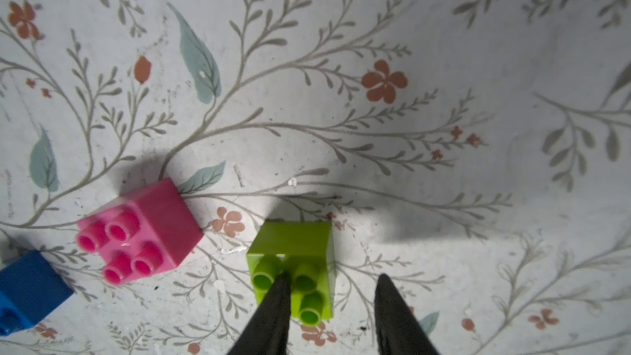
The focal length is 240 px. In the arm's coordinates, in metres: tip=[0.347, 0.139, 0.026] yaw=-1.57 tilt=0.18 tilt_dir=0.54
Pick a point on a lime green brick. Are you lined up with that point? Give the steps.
Lime green brick: at (291, 246)
Where the gripper would land: (339, 268)
Gap right in the picture: about -0.019 m
Gap up in the picture: about 0.014 m
Picture right, in the arm's axes = (cos(yaw), sin(yaw)) = (cos(-1.57), sin(-1.57)) = (0.001, -1.000)
Picture up, in the arm's axes = (-sin(yaw), cos(yaw)) = (1.000, 0.001)
Move = gap right * picture right + gap up * picture up = -0.019 * (0.001, -1.000) + 0.014 * (1.000, 0.001) = (0.014, 0.019) m
New position = tip + move = (0.347, 0.139) + (0.014, 0.019) = (0.361, 0.158) m
Length of the move = sqrt(0.014^2 + 0.019^2) = 0.024 m
Lined up (within 0.02 m)? 0.024 >= 0.02, so no
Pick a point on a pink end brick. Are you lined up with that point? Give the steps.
Pink end brick: at (142, 232)
Where the gripper would land: (339, 268)
Gap right in the picture: about -0.078 m
Gap up in the picture: about 0.019 m
Picture right, in the arm's axes = (cos(yaw), sin(yaw)) = (cos(-1.57), sin(-1.57)) = (0.001, -1.000)
Picture up, in the arm's axes = (-sin(yaw), cos(yaw)) = (1.000, 0.001)
Move = gap right * picture right + gap up * picture up = -0.078 * (0.001, -1.000) + 0.019 * (1.000, 0.001) = (0.019, 0.078) m
New position = tip + move = (0.347, 0.139) + (0.019, 0.078) = (0.366, 0.217) m
Length of the move = sqrt(0.019^2 + 0.078^2) = 0.080 m
Lined up (within 0.02 m)? 0.080 >= 0.02, so no
